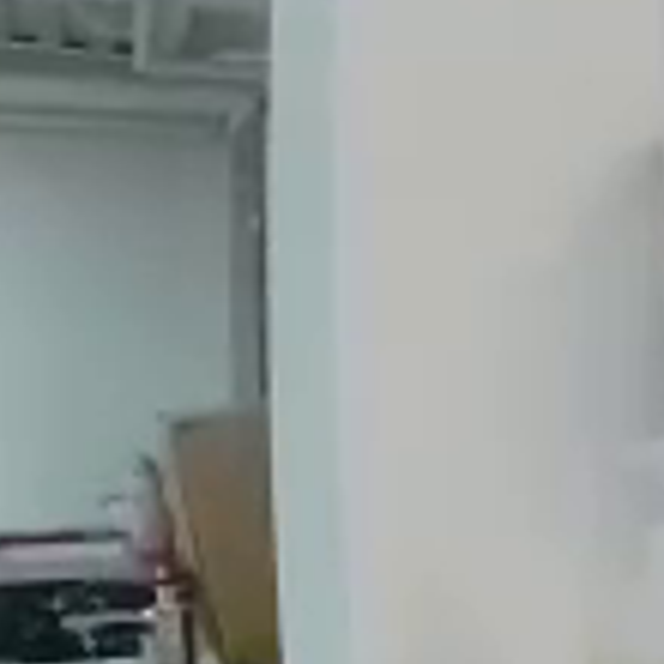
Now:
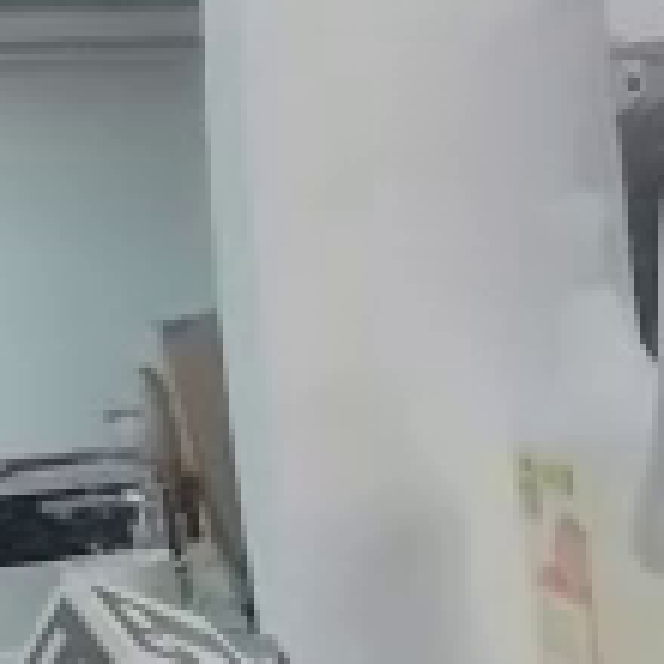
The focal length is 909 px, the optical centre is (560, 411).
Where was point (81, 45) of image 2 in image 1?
[90, 115]
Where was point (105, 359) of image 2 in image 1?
[103, 442]
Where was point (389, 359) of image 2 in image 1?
[460, 549]
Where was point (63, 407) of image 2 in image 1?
[56, 486]
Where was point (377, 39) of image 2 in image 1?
[462, 241]
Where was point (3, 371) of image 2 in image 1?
out of view
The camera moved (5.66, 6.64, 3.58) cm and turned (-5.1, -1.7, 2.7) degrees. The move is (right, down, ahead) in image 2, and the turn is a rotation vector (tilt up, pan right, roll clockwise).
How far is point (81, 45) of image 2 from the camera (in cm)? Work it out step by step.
Match in image 1: (90, 115)
Lens distortion: too large to triangulate
Depth ≈ 345.1 cm
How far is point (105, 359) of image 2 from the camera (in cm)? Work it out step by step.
Match in image 1: (103, 442)
Lens distortion: too large to triangulate
Depth ≈ 368.3 cm
